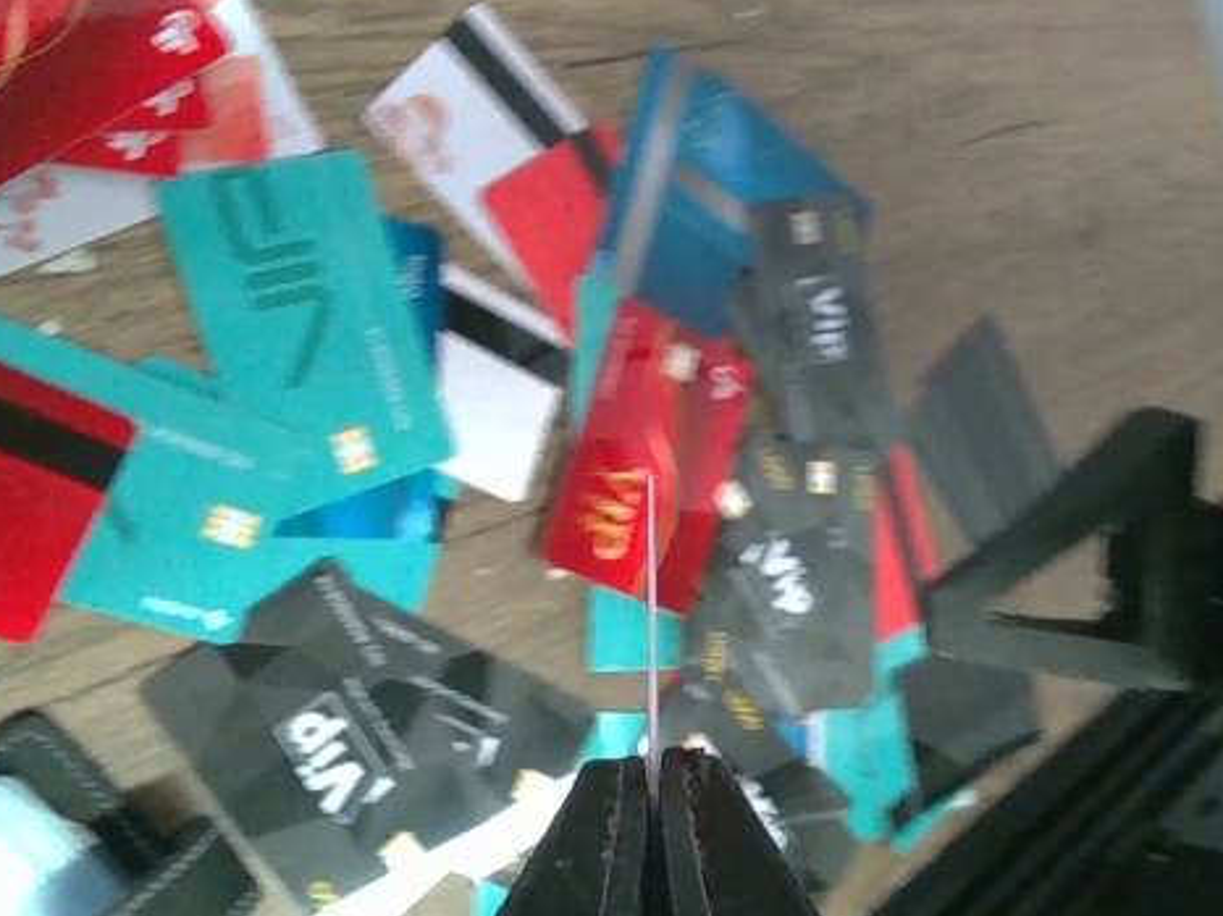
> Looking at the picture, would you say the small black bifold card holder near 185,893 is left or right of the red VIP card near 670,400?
Left
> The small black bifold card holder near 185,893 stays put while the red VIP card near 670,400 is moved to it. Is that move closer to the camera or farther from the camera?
Closer
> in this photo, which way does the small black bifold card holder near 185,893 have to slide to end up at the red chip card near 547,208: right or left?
Right
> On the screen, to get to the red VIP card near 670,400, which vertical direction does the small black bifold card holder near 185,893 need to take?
Up
